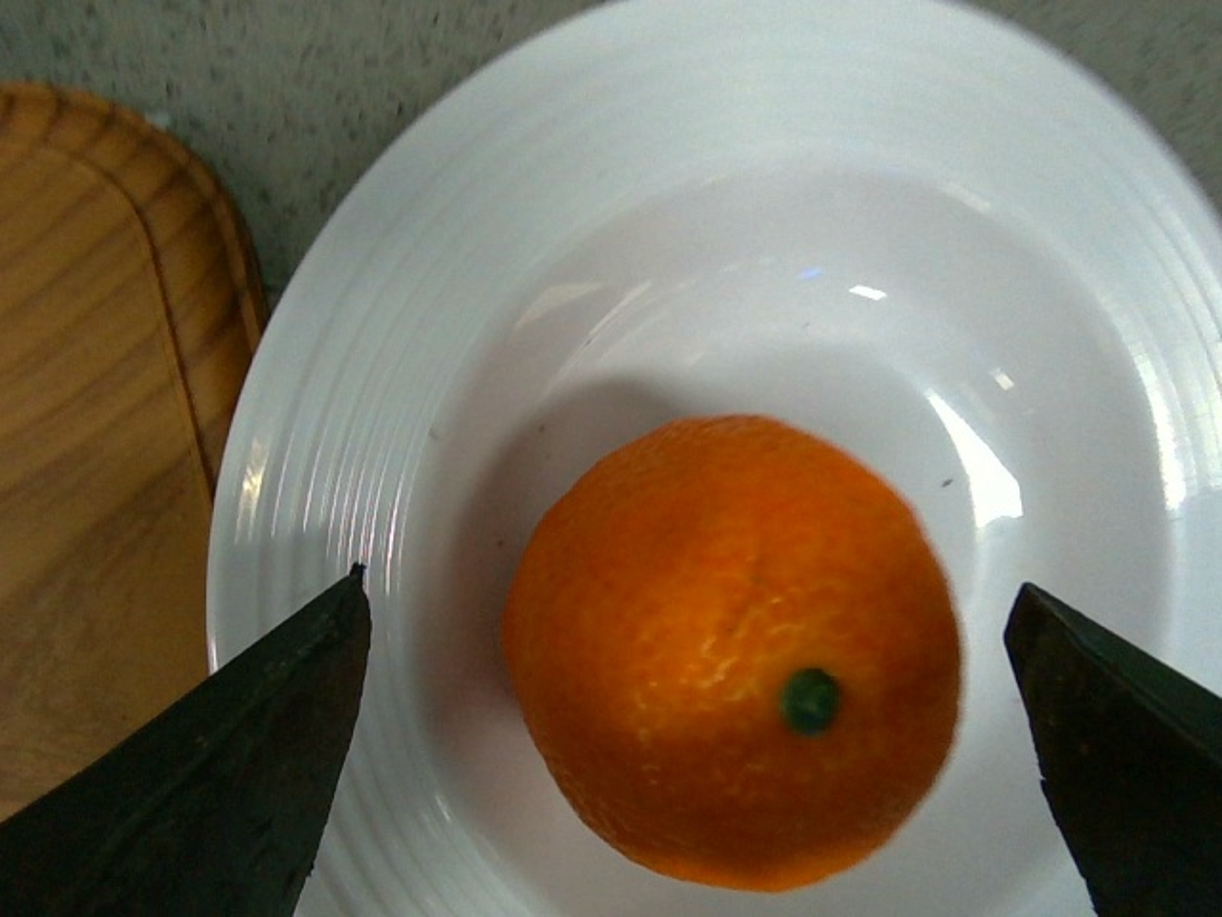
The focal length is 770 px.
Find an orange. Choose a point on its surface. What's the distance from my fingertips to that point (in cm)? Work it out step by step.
Where the fingertips would meet: at (687, 608), depth: about 10.2 cm
Orange: at (734, 648), depth: about 9.2 cm
Forward = object depth - fingertip depth = 9.2 - 10.2 = -1.0 cm
Right of the fingertips: about 0.5 cm
Down from the fingertips: about 0.3 cm
Straight-line distance = sqrt(forward^2 + right^2 + down^2) = sqrt((-1.0)^2 + 0.5^2 + 0.3^2) = 1.2 cm
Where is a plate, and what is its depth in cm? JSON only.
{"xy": [764, 230], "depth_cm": 14.9}
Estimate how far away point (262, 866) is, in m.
0.076
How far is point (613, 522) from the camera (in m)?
0.105
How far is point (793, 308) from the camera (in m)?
0.158
